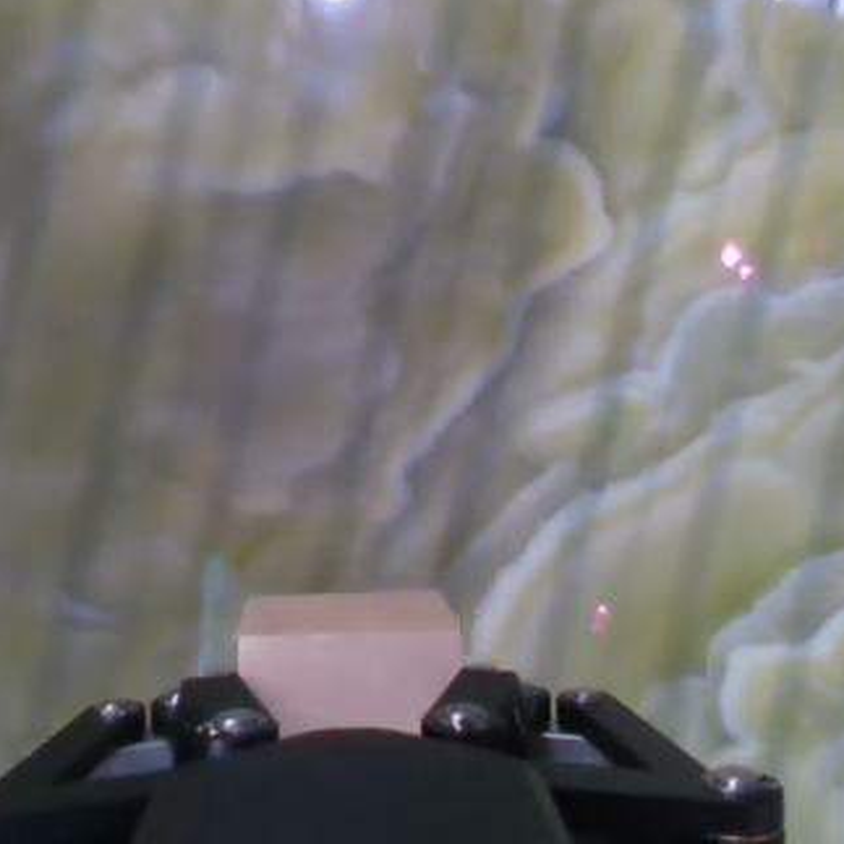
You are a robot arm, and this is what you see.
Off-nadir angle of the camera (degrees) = 5°
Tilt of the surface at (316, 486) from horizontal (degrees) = 0°
